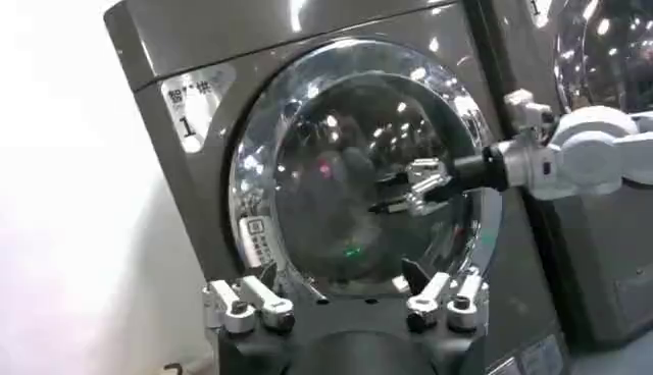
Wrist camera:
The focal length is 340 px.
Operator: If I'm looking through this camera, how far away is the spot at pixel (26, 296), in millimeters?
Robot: 1122
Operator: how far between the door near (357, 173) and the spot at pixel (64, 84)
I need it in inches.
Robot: 45.2
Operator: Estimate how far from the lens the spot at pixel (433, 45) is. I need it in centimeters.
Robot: 67.5
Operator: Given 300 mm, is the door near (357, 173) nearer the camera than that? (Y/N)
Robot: N.
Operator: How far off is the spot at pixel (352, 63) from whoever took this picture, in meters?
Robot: 0.587
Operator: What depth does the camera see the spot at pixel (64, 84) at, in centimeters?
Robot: 115.2
